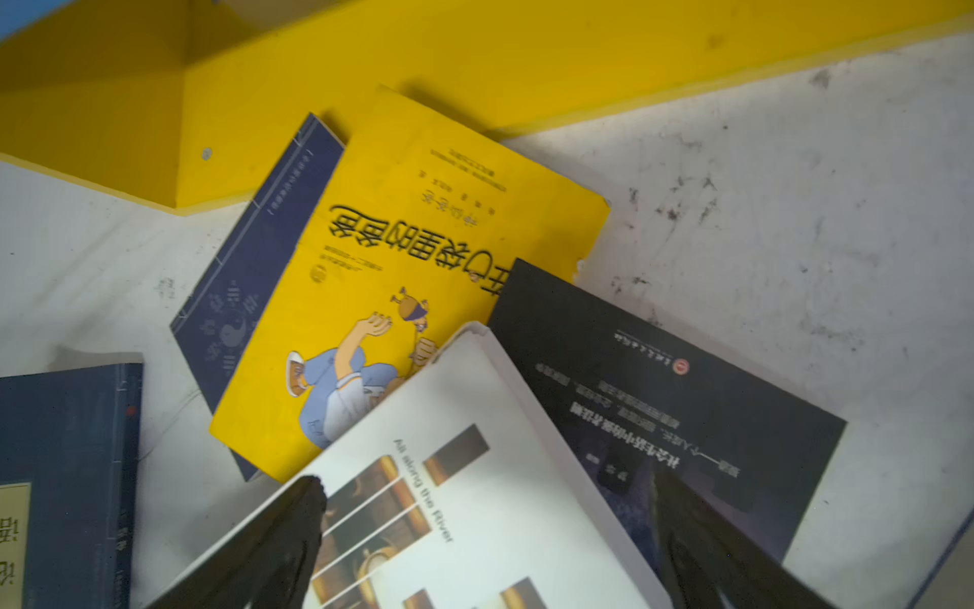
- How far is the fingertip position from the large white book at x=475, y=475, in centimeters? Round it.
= 4
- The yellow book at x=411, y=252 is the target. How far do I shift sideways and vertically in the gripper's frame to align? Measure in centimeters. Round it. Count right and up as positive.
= [-4, 2]
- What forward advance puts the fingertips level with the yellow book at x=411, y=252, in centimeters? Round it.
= 12
